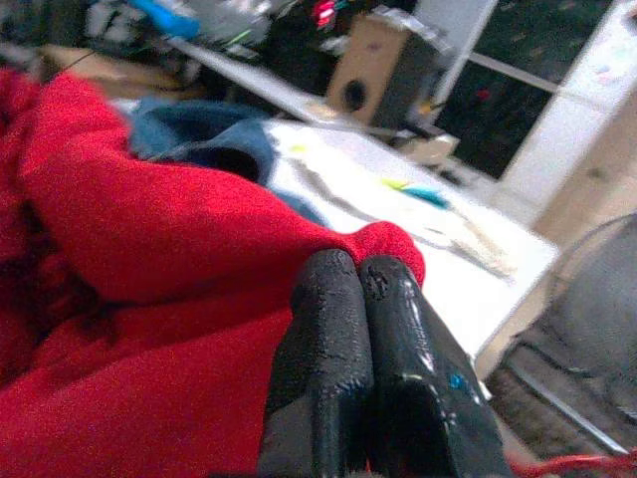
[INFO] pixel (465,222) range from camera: 727 mm.
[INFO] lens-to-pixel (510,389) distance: 932 mm.
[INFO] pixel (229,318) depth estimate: 115 mm.
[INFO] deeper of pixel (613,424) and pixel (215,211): Pixel (613,424).
